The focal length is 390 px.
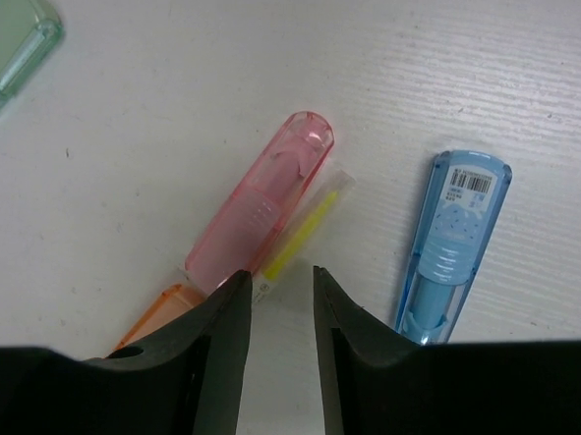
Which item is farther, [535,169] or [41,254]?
[41,254]

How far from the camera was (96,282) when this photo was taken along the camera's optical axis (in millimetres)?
187

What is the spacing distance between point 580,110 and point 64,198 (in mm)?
218

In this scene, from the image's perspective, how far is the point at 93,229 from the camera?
0.183 metres

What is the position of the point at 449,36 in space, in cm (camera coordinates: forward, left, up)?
(14.2, -5.8, 6.6)

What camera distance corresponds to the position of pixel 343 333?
0.274ft

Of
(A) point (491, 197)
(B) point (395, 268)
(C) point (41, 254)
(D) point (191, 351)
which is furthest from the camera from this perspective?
(C) point (41, 254)

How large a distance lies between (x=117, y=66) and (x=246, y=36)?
59mm

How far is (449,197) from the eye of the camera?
13.9cm

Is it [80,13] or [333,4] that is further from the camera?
[80,13]

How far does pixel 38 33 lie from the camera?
6.39 inches

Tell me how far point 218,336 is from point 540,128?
5.28 inches

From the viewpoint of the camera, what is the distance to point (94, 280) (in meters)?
0.187

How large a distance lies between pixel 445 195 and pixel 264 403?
0.123m

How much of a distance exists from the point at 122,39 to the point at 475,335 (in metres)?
0.193

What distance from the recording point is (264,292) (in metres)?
0.167

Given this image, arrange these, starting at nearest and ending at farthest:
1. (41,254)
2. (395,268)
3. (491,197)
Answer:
1. (491,197)
2. (395,268)
3. (41,254)

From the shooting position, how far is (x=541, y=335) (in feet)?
0.494

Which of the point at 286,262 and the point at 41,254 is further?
the point at 41,254

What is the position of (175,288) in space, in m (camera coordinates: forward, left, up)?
(0.173, 0.051, -0.032)

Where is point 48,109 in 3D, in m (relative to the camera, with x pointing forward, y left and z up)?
(0.179, 0.111, 0.049)

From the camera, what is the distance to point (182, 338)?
8.2 cm

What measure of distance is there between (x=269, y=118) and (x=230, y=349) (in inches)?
3.79
